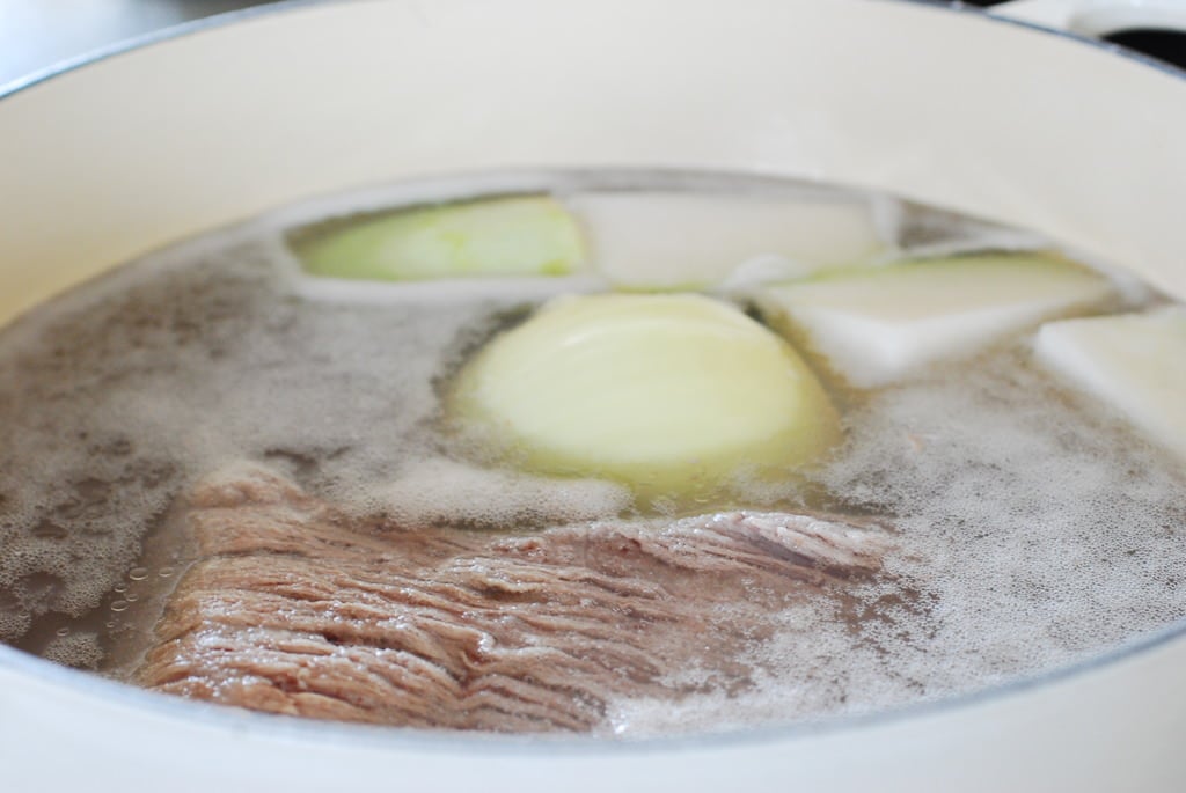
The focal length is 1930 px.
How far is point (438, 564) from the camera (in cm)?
37.4
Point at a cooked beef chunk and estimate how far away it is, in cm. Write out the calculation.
Position in the image: (475, 609)
Endpoints: (160, 628), (878, 567)
Size in pixels = sqrt((878 - 160)^2 + (628 - 567)^2) = 721 px
True size ≈ 13.4 cm
Depth = focal length * true size / size in pixels = 1930 * 13.4 / 721 = 35.9 cm
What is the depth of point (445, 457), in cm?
40.9
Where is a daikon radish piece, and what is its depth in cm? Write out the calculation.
Position in the image: (925, 307)
Endpoints: (773, 325), (1110, 286)
Size in pixels = sqrt((1110 - 773)^2 + (325 - 286)^2) = 339 px
True size ≈ 8.0 cm
Depth = focal length * true size / size in pixels = 1930 * 8.0 / 339 = 45.5 cm
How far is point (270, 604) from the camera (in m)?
0.355
